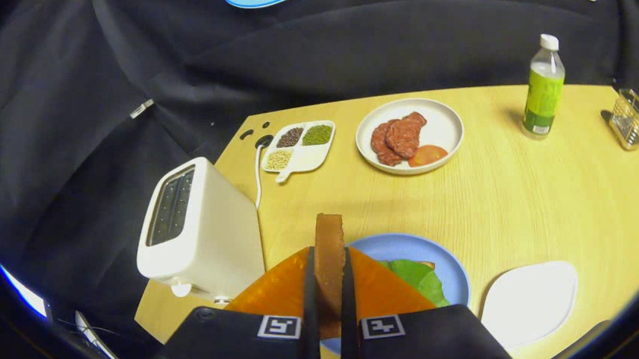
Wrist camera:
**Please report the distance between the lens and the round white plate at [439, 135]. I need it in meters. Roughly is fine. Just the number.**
0.42

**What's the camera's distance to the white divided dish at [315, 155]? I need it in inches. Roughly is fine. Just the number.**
20

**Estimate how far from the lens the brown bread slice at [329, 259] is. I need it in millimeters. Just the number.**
127

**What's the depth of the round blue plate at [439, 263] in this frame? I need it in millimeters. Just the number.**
270

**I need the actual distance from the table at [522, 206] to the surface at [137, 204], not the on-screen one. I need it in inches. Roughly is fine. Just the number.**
44

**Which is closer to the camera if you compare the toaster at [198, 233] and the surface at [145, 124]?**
toaster at [198, 233]

